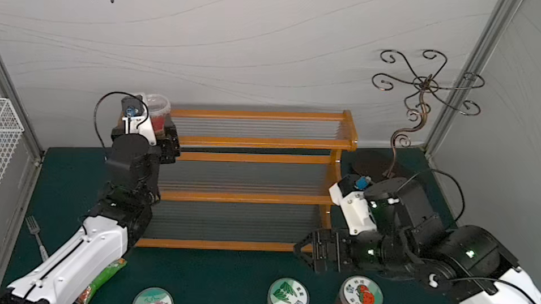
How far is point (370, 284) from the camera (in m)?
0.873
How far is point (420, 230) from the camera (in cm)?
50.8
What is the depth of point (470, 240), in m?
0.476
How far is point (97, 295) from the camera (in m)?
0.926
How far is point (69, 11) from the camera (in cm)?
94.3
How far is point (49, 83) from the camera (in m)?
1.103
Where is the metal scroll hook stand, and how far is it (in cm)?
(427, 88), 93.0 cm
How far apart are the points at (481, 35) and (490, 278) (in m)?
0.792
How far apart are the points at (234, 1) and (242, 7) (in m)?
0.021
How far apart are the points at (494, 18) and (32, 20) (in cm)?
107.4
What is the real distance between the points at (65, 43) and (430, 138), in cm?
105.7
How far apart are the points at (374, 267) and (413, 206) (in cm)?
11.9
